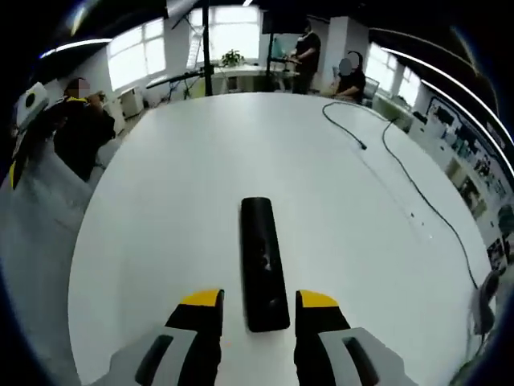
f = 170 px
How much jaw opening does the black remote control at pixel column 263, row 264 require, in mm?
~39 millimeters.
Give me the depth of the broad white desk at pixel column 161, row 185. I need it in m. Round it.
~0.25 meters.
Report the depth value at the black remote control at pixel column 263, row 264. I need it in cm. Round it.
~16 centimeters.
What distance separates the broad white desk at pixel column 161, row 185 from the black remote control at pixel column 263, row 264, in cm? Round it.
~21 centimeters.
